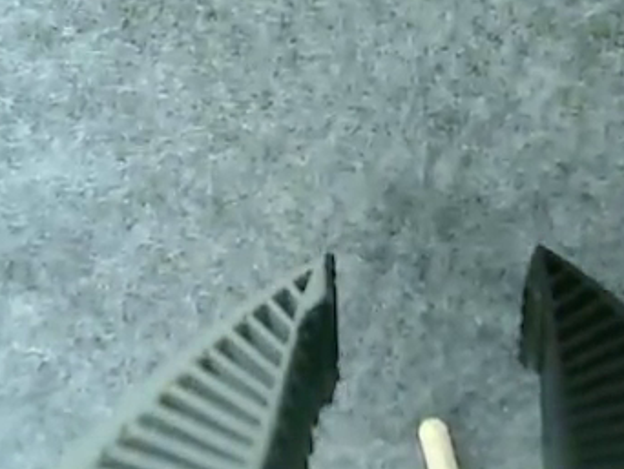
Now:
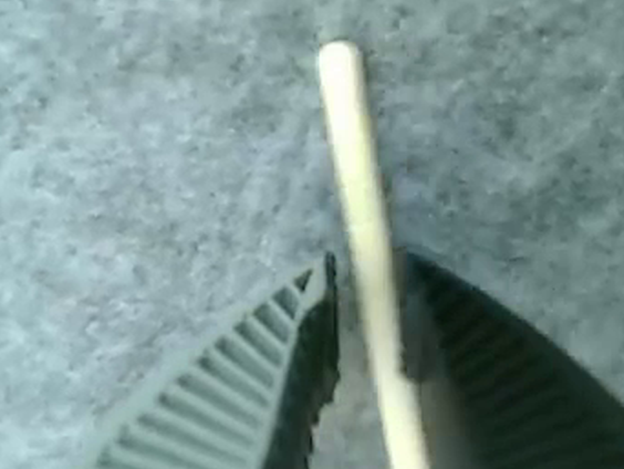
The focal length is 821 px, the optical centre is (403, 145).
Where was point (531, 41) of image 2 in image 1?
[495, 408]
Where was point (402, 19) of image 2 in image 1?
[400, 391]
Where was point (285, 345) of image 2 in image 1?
on the gripper
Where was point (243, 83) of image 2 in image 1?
hidden
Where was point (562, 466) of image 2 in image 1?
on the gripper
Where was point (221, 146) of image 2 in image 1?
out of view
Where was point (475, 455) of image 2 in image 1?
on the gripper
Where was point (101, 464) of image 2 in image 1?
on the gripper
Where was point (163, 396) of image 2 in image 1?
on the gripper
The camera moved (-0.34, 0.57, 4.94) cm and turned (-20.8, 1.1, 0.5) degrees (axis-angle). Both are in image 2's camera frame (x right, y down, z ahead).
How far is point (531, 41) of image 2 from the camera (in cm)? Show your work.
In image 1: (495, 408)
Lens distortion: small
Without the rotation = (495, 408) rotated by (20.8, -1.1, -0.5) degrees = (476, 101)
Parallax in y = 101 - 41 = 60 px
Pixels from centre = 101 - 145 = -44 px
Depth = (focal length * move down - pixels from centre * move ahead) / parallax = (821 * 0.57 - (-44) * 4.94) / 60 = (467.97 - (-217.36)) / 60 = 685.33 / 60 = 11.4 cm
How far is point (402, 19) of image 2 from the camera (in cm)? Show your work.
In image 1: (400, 391)
Lens distortion: small
Without the rotation = (400, 391) rotated by (20.8, -1.1, -0.5) degrees = (385, 86)
Parallax in y = 86 - 19 = 67 px
Pixels from centre = 86 - 145 = -59 px
Depth = (focal length * move down - pixels from centre * move ahead) / parallax = (821 * 0.57 - (-59) * 4.94) / 67 = (467.97 - (-291.46)) / 67 = 759.43 / 67 = 11.3 cm
